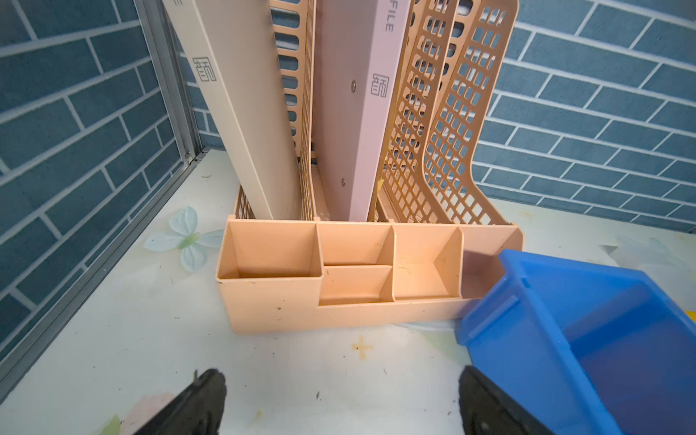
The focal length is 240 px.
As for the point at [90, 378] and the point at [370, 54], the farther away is the point at [90, 378].
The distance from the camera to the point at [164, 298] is twenty-seven centimetres.
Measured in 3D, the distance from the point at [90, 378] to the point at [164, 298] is eight centimetres.
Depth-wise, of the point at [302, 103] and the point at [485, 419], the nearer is the point at [485, 419].
